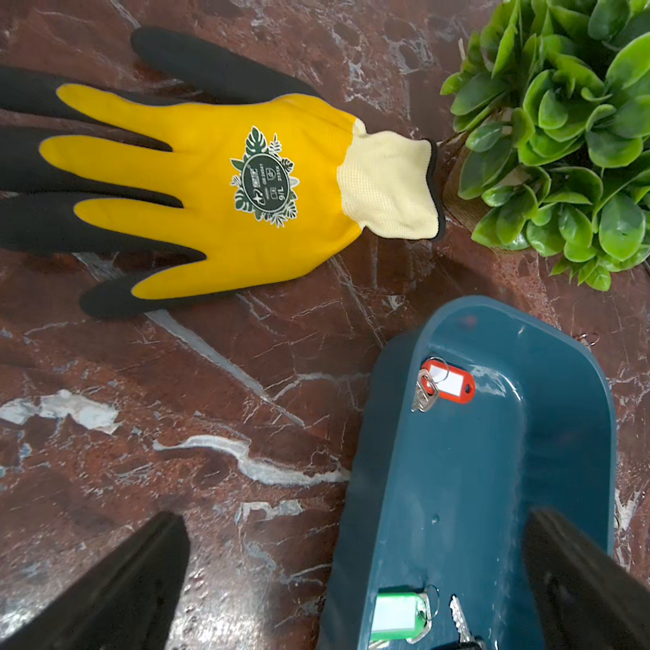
> Distance from the jaw tips to the teal storage box at 456,495 along the approach axis? Roughly is fine. Spell it out.
Eleven centimetres.
> From the jaws, how far left or right is the teal storage box at 456,495? Roughly is fine. Spell it out.
Seven centimetres to the right.
